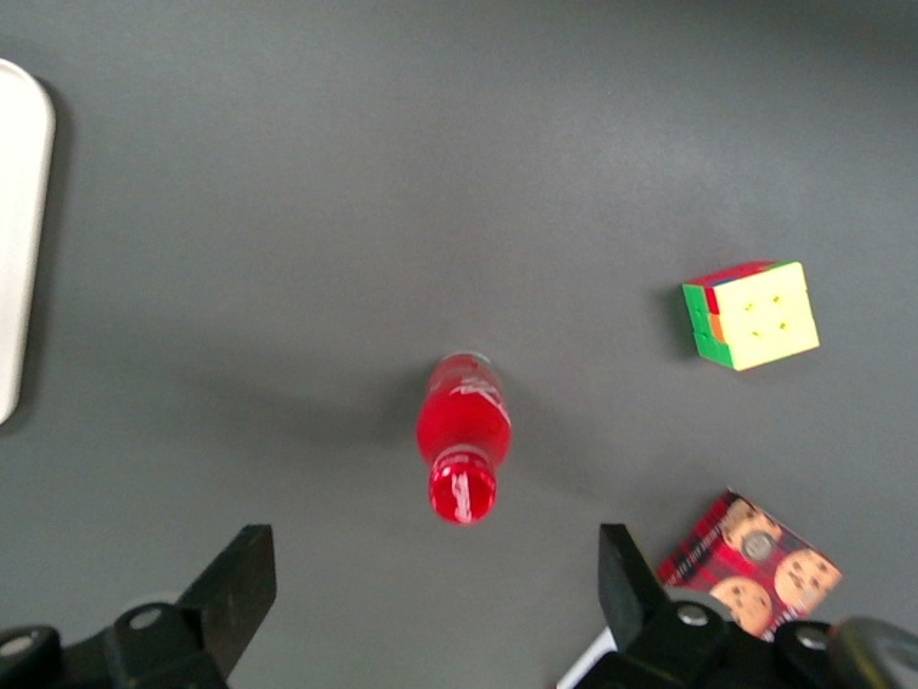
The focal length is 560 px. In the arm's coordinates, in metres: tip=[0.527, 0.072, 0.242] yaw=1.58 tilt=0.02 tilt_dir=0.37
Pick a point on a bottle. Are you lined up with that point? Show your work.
Bottle: at (464, 422)
Spot straight below the gripper: (445, 414)
Gap right in the picture: about 0.009 m
Gap up in the picture: about -0.002 m
Picture right, in the arm's axes = (cos(yaw), sin(yaw)) = (cos(1.58), sin(1.58)) = (-0.009, 1.000)
Picture up, in the arm's axes = (-sin(yaw), cos(yaw)) = (-1.000, -0.009)
Move = gap right * picture right + gap up * picture up = 0.009 * (-0.009, 1.000) + (-0.002) * (-1.000, -0.009) = (0.002, 0.009) m
Target = tip + move = (0.527, 0.072) + (0.002, 0.009) = (0.529, 0.081) m
Distance to move = sqrt(0.002^2 + 0.009^2) = 0.009 m
Lined up (within 0.02 m)? 0.009 < 0.02, so yes
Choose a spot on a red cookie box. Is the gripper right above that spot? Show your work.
Red cookie box: at (740, 556)
Spot straight below the gripper: (445, 414)
Gap right in the picture: about 0.204 m
Gap up in the picture: about -0.136 m
Picture right, in the arm's axes = (cos(yaw), sin(yaw)) = (cos(1.58), sin(1.58)) = (-0.009, 1.000)
Picture up, in the arm's axes = (-sin(yaw), cos(yaw)) = (-1.000, -0.009)
Move = gap right * picture right + gap up * picture up = 0.204 * (-0.009, 1.000) + (-0.136) * (-1.000, -0.009) = (0.134, 0.205) m
Target = tip + move = (0.527, 0.072) + (0.134, 0.205) = (0.661, 0.277) m
Distance to move = sqrt(0.134^2 + 0.205^2) = 0.245 m
Lined up (within 0.02 m)? 0.245 >= 0.02, so no
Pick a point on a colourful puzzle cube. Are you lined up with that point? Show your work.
Colourful puzzle cube: at (750, 312)
Spot straight below the gripper: (445, 414)
Gap right in the picture: about 0.191 m
Gap up in the picture: about 0.041 m
Picture right, in the arm's axes = (cos(yaw), sin(yaw)) = (cos(1.58), sin(1.58)) = (-0.009, 1.000)
Picture up, in the arm's axes = (-sin(yaw), cos(yaw)) = (-1.000, -0.009)
Move = gap right * picture right + gap up * picture up = 0.191 * (-0.009, 1.000) + 0.041 * (-1.000, -0.009) = (-0.043, 0.191) m
Target = tip + move = (0.527, 0.072) + (-0.043, 0.191) = (0.484, 0.263) m
Distance to move = sqrt((-0.043)^2 + 0.191^2) = 0.196 m
Lined up (within 0.02 m)? 0.196 >= 0.02, so no
